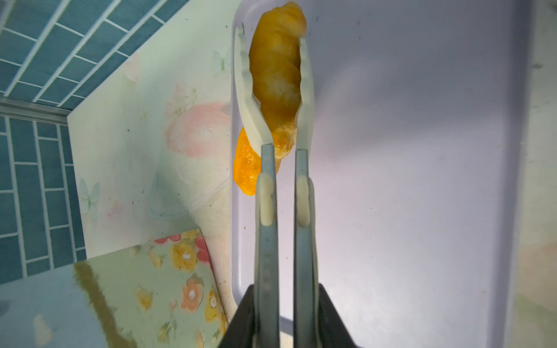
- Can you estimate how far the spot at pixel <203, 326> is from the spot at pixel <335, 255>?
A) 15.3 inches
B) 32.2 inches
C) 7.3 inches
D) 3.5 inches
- C) 7.3 inches
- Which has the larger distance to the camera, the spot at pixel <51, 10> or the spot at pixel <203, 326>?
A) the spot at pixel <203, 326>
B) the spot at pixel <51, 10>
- B) the spot at pixel <51, 10>
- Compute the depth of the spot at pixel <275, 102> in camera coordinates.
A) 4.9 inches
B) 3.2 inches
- A) 4.9 inches
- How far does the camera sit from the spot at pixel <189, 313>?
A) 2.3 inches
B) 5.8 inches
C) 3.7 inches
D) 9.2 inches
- D) 9.2 inches
